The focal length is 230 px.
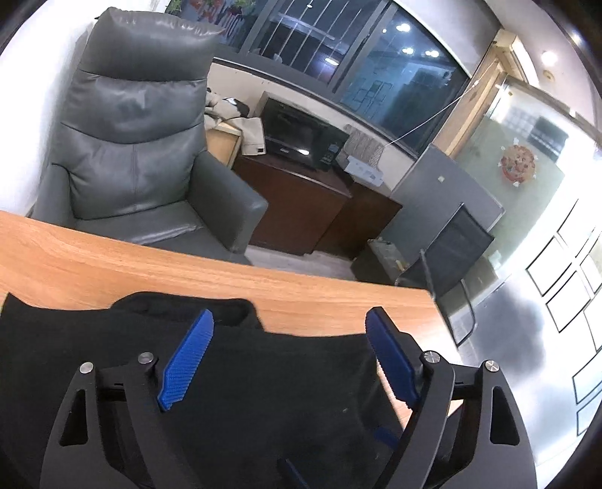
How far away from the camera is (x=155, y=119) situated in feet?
2.016

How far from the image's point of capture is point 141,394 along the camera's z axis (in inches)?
2.01

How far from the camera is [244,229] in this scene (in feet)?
2.463

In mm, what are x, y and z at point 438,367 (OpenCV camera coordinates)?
(52, 43, 63)

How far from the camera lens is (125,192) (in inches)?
25.41

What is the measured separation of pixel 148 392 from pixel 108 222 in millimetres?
830

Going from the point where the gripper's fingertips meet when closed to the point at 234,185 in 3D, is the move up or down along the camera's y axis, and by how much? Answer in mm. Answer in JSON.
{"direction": "up", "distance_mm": 249}

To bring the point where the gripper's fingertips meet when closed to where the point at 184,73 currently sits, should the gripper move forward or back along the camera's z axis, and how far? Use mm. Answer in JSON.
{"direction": "forward", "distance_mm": 447}

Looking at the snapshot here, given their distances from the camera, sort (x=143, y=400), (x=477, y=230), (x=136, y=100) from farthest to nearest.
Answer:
(x=477, y=230)
(x=136, y=100)
(x=143, y=400)

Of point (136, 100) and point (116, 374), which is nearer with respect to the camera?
point (116, 374)

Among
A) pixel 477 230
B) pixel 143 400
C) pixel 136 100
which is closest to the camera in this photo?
pixel 143 400

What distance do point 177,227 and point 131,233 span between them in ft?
0.574

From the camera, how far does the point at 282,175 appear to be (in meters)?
1.166

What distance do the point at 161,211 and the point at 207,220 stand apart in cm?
19.3

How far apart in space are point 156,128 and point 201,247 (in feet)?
1.555

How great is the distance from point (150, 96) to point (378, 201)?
1.480 m

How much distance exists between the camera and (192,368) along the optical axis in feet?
0.287

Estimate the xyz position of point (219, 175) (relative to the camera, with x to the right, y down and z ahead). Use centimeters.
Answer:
(-26.1, -26.0, 76.9)

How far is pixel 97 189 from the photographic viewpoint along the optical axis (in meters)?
0.562

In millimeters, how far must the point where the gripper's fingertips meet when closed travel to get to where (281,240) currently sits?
1318

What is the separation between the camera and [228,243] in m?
0.788

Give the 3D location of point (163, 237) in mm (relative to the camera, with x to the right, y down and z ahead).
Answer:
(-442, -37, 704)

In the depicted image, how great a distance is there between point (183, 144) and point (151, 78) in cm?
30.5

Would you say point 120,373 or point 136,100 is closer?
point 120,373

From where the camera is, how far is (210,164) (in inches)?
31.42

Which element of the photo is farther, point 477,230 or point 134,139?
point 477,230

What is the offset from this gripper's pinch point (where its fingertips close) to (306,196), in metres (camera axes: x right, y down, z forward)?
(0.076, -0.328, 1.147)
